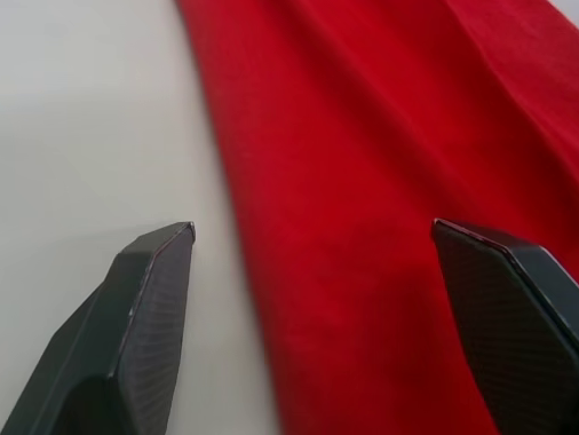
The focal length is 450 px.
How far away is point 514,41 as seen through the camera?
15.2 centimetres

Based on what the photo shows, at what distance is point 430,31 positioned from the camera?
15.2 centimetres

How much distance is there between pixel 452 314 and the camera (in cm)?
9.6

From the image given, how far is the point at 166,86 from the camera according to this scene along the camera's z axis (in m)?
0.139

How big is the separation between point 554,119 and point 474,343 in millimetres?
85

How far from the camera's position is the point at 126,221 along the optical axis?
110 mm

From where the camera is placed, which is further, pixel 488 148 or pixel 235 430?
pixel 488 148

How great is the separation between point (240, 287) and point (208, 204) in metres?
0.026

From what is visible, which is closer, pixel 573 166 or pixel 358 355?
pixel 358 355

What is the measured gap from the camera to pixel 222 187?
0.399 feet

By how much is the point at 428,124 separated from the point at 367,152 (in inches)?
0.85

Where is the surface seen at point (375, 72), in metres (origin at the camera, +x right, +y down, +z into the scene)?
(0.027, -0.045, 0.139)

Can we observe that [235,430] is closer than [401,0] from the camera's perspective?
Yes

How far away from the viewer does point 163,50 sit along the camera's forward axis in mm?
148

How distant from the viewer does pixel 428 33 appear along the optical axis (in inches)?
5.98

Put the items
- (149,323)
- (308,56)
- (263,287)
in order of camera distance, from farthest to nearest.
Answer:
1. (308,56)
2. (263,287)
3. (149,323)

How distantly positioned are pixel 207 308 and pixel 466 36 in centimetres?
12.1

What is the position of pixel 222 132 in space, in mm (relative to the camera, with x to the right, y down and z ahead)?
(-19, -24, 127)

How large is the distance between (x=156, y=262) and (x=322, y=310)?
0.037 meters

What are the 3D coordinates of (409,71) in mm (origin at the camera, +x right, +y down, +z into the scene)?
(38, -46, 142)

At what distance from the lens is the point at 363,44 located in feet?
0.485

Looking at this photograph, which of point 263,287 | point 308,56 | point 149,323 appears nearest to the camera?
point 149,323

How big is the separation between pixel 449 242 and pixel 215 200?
59 millimetres
